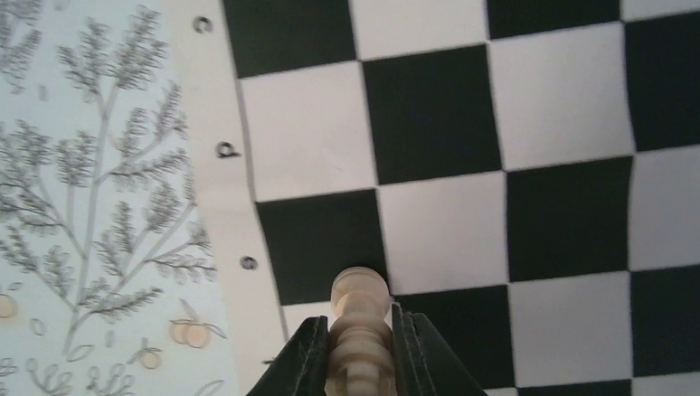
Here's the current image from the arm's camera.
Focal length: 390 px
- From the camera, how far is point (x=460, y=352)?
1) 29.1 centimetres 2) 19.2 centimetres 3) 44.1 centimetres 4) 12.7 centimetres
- 4
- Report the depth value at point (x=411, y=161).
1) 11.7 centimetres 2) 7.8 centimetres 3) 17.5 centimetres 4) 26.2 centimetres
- 1
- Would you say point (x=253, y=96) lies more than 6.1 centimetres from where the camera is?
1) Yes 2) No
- 1
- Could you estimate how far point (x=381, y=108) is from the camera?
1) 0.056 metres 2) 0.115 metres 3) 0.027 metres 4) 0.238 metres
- 2
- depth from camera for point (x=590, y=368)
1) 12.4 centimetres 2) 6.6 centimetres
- 1
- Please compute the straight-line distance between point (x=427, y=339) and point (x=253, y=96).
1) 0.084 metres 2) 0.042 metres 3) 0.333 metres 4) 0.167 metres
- 1
